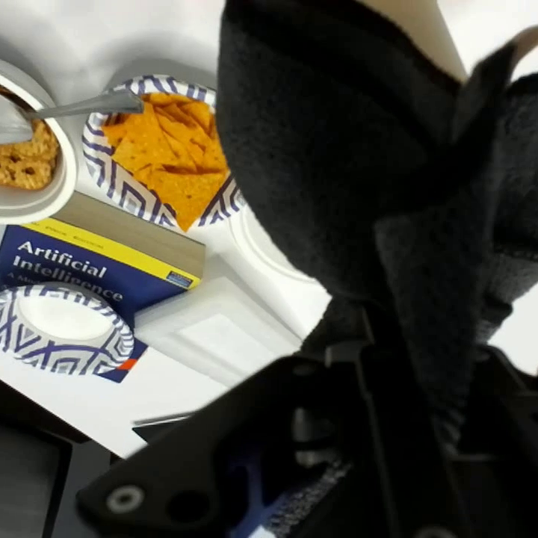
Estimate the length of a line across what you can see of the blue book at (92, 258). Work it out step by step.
Physical span ~ 19.3 cm
Endpoints: (1, 244), (202, 275)
Span in the image = sqrt((202 - 1)**2 + (275 - 244)**2) = 203 px
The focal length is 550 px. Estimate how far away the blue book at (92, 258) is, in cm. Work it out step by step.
Depth = focal length * physical span / span in the image = 550 * 19.3 / 203 = 52.3 cm
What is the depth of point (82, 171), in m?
0.509
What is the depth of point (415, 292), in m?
0.105
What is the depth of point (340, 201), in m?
0.129
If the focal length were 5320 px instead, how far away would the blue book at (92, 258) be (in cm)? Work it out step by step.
Depth = focal length * physical span / span in the image = 5320 * 19.3 / 203 = 505.8 cm
